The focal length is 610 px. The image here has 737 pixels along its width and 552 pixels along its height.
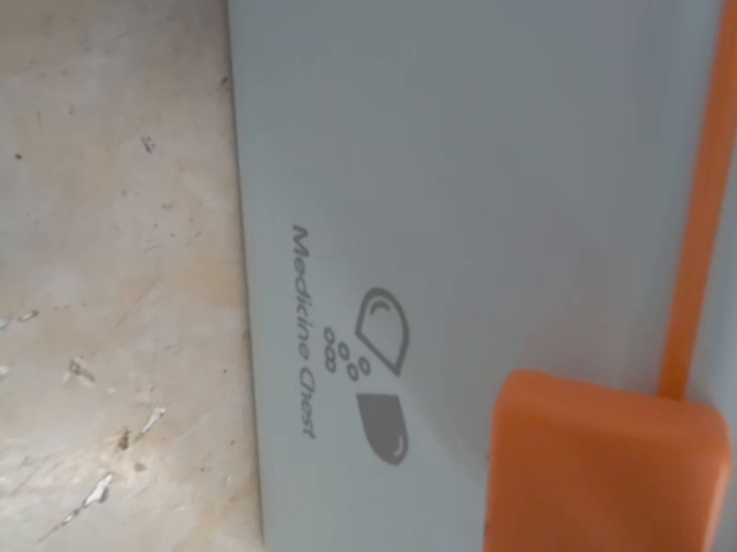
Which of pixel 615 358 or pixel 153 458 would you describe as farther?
pixel 153 458

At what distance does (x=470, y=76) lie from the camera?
10.1cm

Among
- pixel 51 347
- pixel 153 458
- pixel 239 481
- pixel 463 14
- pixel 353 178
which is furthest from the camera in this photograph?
pixel 239 481

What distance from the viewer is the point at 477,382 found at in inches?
4.42

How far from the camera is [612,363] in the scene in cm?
9.0

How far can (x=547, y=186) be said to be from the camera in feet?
0.31

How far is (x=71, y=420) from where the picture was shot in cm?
15.9

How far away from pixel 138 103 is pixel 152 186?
0.77 inches

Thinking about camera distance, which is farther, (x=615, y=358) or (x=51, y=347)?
(x=51, y=347)

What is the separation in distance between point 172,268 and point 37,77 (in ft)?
0.18

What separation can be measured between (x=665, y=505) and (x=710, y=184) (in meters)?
0.04

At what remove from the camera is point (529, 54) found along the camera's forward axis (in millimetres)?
92

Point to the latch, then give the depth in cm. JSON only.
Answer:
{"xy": [599, 539], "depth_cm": 8.5}

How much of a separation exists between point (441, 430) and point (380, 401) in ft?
0.06

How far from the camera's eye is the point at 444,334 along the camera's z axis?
117mm

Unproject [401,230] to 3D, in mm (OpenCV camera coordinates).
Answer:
(7, -8, 121)

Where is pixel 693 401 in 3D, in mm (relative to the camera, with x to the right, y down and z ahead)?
(45, 16, 82)

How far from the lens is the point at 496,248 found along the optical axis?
0.338ft
